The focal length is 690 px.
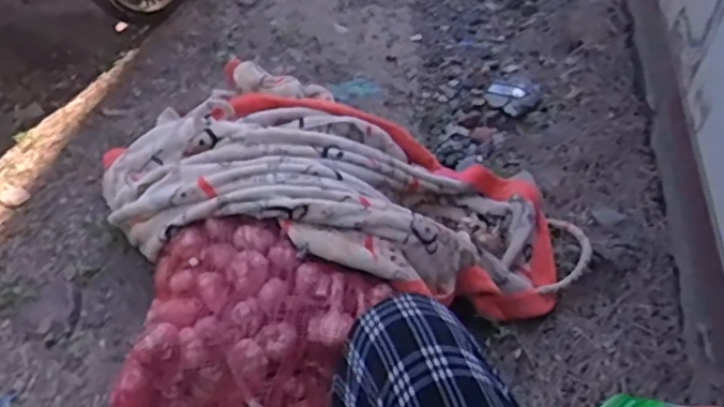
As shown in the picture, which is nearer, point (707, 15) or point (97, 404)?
point (97, 404)

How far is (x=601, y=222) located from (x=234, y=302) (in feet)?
2.179

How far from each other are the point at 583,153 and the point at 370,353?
2.991ft

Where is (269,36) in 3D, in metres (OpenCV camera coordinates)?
(-0.226, -0.407, 1.683)

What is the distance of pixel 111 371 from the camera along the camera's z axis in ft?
3.509

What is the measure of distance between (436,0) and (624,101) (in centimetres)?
60.4

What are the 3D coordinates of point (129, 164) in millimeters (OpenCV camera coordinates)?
(-390, -65, 1155)

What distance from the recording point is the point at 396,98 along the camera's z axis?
155.4 cm

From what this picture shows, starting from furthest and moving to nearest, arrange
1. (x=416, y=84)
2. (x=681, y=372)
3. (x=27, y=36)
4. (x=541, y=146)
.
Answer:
(x=27, y=36)
(x=416, y=84)
(x=541, y=146)
(x=681, y=372)

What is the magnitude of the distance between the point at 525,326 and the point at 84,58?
1.187 meters

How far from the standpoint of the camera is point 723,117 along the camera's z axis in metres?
0.911

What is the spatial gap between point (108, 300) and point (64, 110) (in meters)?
0.569

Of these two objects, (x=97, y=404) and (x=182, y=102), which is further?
(x=182, y=102)

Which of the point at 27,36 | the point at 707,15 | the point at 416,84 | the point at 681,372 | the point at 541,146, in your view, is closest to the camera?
the point at 681,372

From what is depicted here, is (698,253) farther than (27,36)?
No

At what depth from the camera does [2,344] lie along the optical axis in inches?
43.72

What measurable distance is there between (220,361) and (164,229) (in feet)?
0.711

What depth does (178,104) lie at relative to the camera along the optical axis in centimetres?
152.4

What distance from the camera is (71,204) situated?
1305 mm

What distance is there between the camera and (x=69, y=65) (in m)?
1.635

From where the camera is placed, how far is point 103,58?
163.6 cm

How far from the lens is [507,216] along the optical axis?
1.214 m

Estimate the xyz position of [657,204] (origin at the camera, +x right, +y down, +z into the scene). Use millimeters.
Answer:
(528, 1, 1219)
